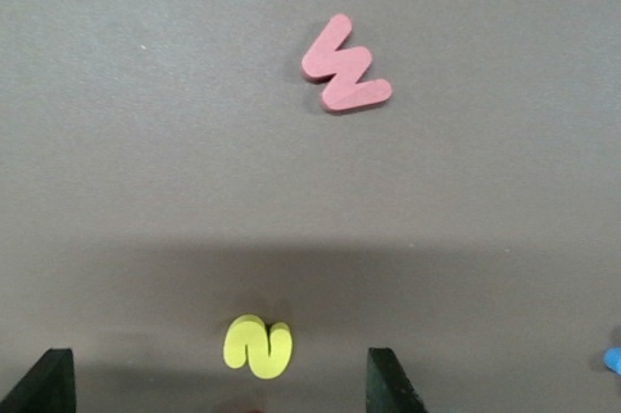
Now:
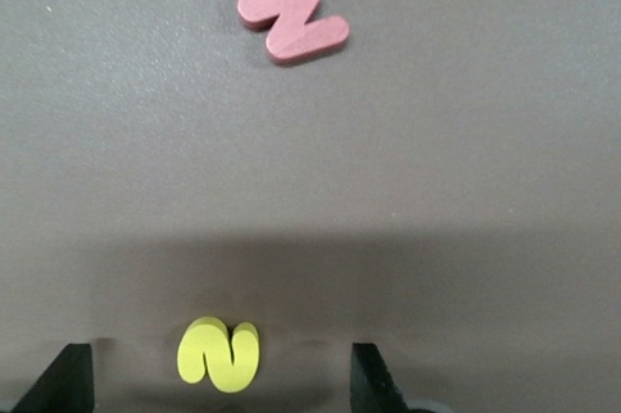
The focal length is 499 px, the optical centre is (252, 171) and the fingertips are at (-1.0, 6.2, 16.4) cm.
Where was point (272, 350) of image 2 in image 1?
[301, 347]
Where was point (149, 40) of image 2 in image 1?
[224, 81]
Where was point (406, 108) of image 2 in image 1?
[430, 158]
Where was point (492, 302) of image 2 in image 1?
[484, 321]
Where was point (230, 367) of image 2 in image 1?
[267, 358]
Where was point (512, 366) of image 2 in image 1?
[496, 375]
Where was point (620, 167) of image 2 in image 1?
[599, 223]
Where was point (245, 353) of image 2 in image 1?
[280, 347]
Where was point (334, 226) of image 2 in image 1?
[361, 248]
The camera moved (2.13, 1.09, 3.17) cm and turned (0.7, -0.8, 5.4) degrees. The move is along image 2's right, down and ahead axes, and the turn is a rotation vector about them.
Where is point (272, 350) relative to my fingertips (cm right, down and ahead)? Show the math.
Same point in image 1: (301, 347)
Lens distortion: small
Without the rotation = (301, 347) rotated by (-0.7, 0.8, -5.4) degrees = (325, 348)
Parallax in x = 325 - 272 = 53 px
Pixels from centre = 325 - 252 = 73 px
Depth = (focal length * move right - pixels from centre * move ahead) / parallax = (499 * 2.13 - 73 * 3.17) / 53 = (1062.87 - 231.41) / 53 = 831.46 / 53 = 15.7 cm
Right of the camera = (x - centre x) * depth / focal length = (272 - 252) * 15.7 / 499 = 0.6 cm
Down from the camera = (y - centre y) * depth / focal length = (350 - 171) * 15.7 / 499 = 5.6 cm
From the fingertips = (right, down, depth) - fingertips = (0.6, 5.6, 15.7) - (-1.0, 6.2, 16.4) = (1.6, -0.6, -0.7) cm
Would closing now pinch that exact spot? yes
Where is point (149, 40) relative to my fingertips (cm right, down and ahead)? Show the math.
Same point in image 1: (224, 81)
Lens distortion: small
Without the rotation = (224, 81) rotated by (-0.7, 0.8, -5.4) degrees = (223, 90)
Parallax in x = 223 - 149 = 74 px
Pixels from centre = 223 - 252 = -29 px
Depth = (focal length * move right - pixels from centre * move ahead) / parallax = (499 * 2.13 - (-29) * 3.17) / 74 = (1062.87 - (-91.93)) / 74 = 1154.8 / 74 = 15.6 cm
Right of the camera = (x - centre x) * depth / focal length = (149 - 252) * 15.6 / 499 = -3.2 cm
Down from the camera = (y - centre y) * depth / focal length = (40 - 171) * 15.6 / 499 = -4.1 cm
From the fingertips = (right, down, depth) - fingertips = (-3.2, -4.1, 15.6) - (-1.0, 6.2, 16.4) = (-2.2, -10.3, -0.8) cm
Would closing now pinch that exact spot? no
